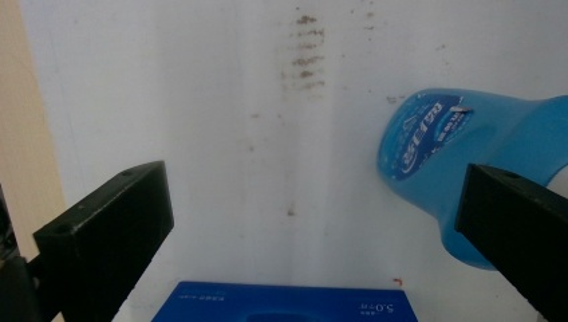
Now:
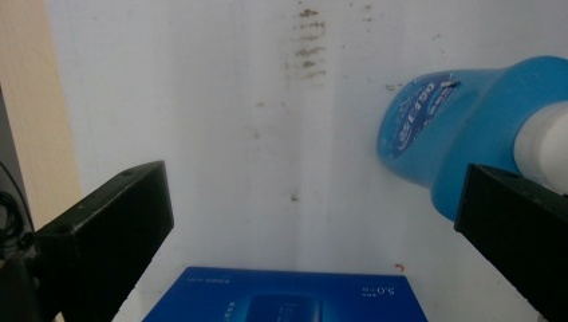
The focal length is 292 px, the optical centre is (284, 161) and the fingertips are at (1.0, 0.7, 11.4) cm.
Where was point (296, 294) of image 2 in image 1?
[293, 313]
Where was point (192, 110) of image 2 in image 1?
[182, 120]
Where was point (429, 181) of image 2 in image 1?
[437, 213]
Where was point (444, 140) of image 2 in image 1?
[455, 176]
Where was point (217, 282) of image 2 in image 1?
[211, 299]
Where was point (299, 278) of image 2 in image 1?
[295, 293]
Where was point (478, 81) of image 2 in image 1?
[495, 114]
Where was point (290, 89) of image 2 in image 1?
[286, 100]
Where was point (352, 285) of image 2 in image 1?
[350, 301]
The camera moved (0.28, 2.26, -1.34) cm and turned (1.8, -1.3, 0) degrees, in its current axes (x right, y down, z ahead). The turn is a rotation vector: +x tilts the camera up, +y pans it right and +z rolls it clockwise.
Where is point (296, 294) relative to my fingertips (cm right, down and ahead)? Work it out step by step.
Match in image 1: (293, 313)
Lens distortion: small
With the camera's turn undone = (293, 313) rotated by (-1.8, 1.3, 0) degrees = (300, 325)
Disparity in y = 325 − 294 = 31 px
Pixels from centre = 325 − 161 = 164 px
Depth = (focal length × move down − pixels from centre × move ahead) ÷ disparity = (292 × 2.26 − 164 × (-1.34)) ÷ 31 = (659.92 − (-219.76)) ÷ 31 = 879.68 ÷ 31 = 28.4 cm
Right of the camera = (x − centre x) × depth ÷ focal length = (296 − 284) × 28.4 ÷ 292 = 1.2 cm
Down from the camera = (y − centre y) × depth ÷ focal length = (294 − 161) × 28.4 ÷ 292 = 12.9 cm
From the fingertips = (right, down, depth) − fingertips = (1.2, 12.9, 28.4) − (1.0, 0.7, 11.4) = (0.2, 12.2, 17.0) cm
Between the fingers? no
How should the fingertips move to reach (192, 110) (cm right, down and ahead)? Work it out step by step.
Match in image 1: (182, 120)
Lens distortion: small
With the camera's turn undone = (182, 120) rotated by (-1.8, 1.3, 0) degrees = (190, 130)
Disparity in y = 130 − 110 = 20 px
Pixels from centre = 130 − 161 = -31 px
Depth = (focal length × move down − pixels from centre × move ahead) ÷ disparity = (292 × 2.26 − (-31) × (-1.34)) ÷ 20 = (659.92 − 41.54) ÷ 20 = 618.38 ÷ 20 = 30.9 cm
Right of the camera = (x − centre x) × depth ÷ focal length = (192 − 284) × 30.9 ÷ 292 = -9.7 cm
Down from the camera = (y − centre y) × depth ÷ focal length = (110 − 161) × 30.9 ÷ 292 = -5.4 cm
From the fingertips = (right, down, depth) − fingertips = (-9.7, -5.4, 30.9) − (1.0, 0.7, 11.4) = (-10.7, -6.1, 19.5) cm
Between the fingers? no
